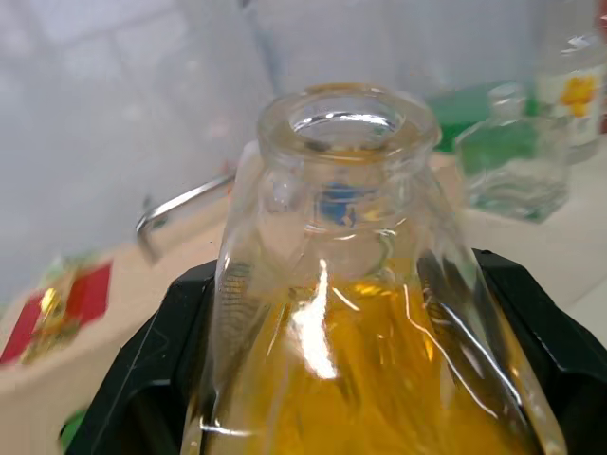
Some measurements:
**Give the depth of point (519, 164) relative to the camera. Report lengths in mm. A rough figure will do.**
approx. 346mm

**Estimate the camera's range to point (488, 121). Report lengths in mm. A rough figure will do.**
approx. 372mm

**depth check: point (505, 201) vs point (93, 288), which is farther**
point (505, 201)

